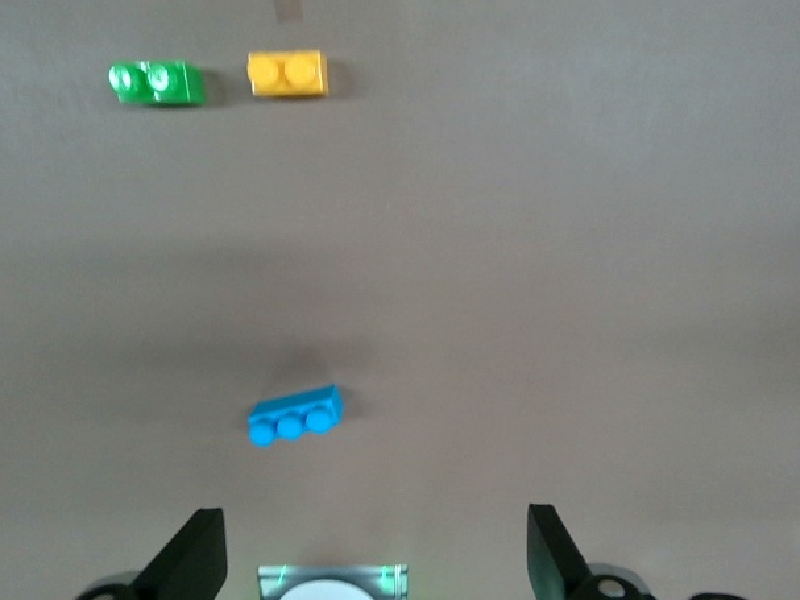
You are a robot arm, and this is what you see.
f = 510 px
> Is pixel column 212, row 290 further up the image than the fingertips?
Yes.
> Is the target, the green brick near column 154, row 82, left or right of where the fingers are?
Left.
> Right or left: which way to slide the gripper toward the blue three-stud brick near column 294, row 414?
Left.
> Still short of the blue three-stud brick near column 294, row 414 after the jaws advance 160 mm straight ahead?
Yes.
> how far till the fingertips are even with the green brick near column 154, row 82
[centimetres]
28.5 cm.
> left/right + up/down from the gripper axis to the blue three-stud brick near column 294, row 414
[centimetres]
11.4 cm left and 6.8 cm down.
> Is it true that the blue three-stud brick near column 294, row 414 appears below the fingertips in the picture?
No.
